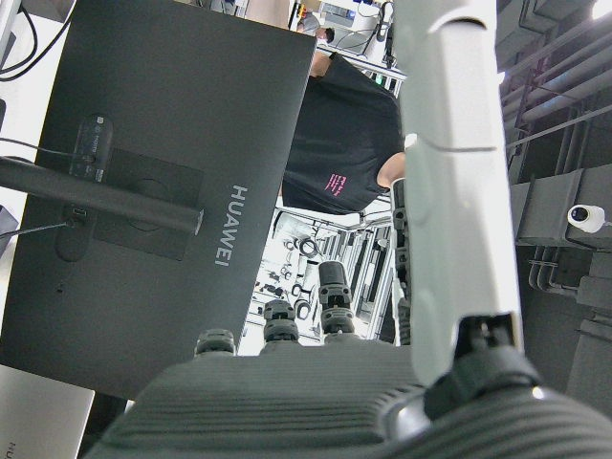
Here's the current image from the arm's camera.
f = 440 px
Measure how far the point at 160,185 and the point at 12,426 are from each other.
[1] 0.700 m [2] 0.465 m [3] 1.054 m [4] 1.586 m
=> 2
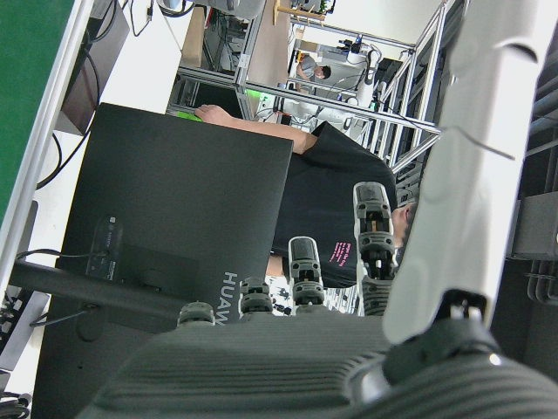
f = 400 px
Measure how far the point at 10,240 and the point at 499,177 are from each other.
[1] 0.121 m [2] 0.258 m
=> 2
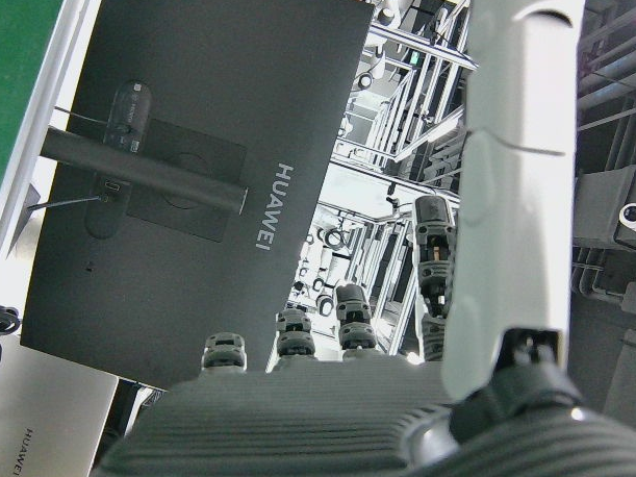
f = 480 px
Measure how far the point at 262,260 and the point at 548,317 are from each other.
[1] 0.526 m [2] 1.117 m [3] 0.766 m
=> 1
